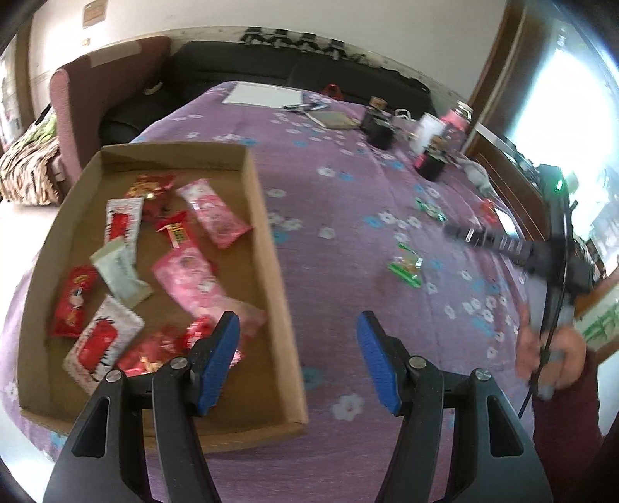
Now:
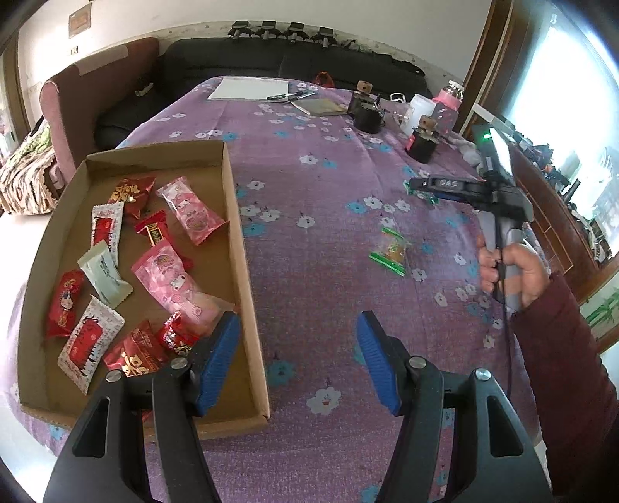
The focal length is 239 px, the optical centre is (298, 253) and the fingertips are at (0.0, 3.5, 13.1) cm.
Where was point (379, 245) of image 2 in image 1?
[394, 258]
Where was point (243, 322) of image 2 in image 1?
[271, 329]
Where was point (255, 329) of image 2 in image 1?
[287, 336]
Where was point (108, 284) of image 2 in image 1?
[125, 284]
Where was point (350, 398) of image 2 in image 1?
[372, 404]
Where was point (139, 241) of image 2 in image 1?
[160, 240]
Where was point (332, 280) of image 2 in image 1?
[353, 290]
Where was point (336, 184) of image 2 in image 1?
[353, 197]
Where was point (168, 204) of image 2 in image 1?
[188, 205]
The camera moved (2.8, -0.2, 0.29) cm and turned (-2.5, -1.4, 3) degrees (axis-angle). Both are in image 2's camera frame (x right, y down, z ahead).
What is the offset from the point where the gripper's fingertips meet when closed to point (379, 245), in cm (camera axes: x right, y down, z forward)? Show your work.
In image 1: (394, 258)
Lens distortion: too large to triangulate
Depth by eye ≈ 25.4 cm
Right of the camera ≈ 8.9 cm
Down from the camera ≈ -1.0 cm
Offset = (right, down, depth) − fingertips = (8.9, -1.0, 25.4) − (0.0, 3.5, 13.1) = (8.9, -4.5, 12.3) cm
Between the fingers? no
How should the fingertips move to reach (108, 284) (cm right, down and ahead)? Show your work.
In image 1: (125, 284)
Lens distortion: too large to triangulate
Depth by eye ≈ 14.7 cm
Right of the camera ≈ -15.4 cm
Down from the camera ≈ 2.5 cm
Offset = (right, down, depth) − fingertips = (-15.4, 2.5, 14.7) − (0.0, 3.5, 13.1) = (-15.4, -1.0, 1.6) cm
Between the fingers? no
